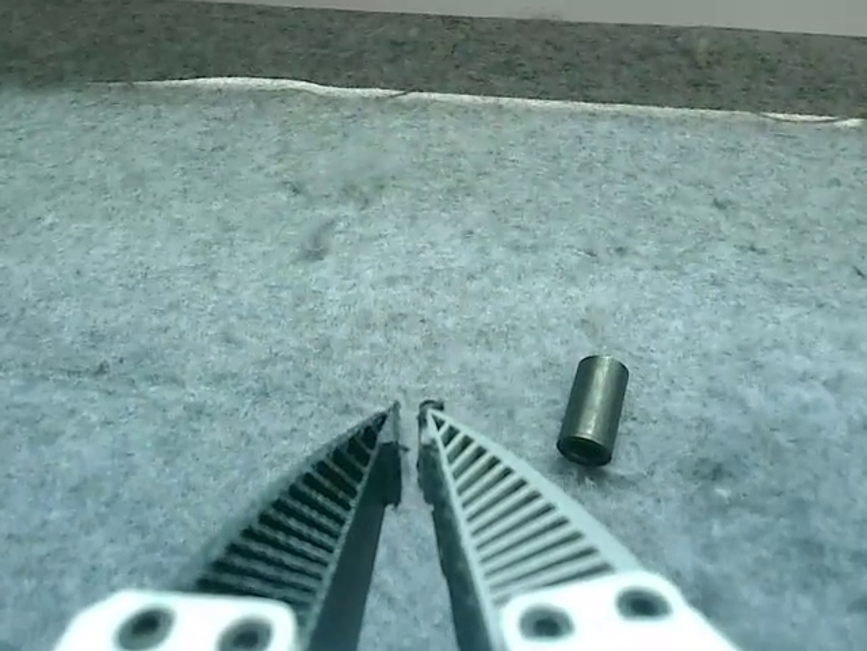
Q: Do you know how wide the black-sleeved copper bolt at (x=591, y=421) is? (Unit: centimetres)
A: Maybe 1.7 cm.
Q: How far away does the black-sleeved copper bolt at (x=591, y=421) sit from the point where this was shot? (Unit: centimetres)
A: I'd say 19.8 cm.
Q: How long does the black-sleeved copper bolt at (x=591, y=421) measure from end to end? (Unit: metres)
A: Looks like 0.039 m.
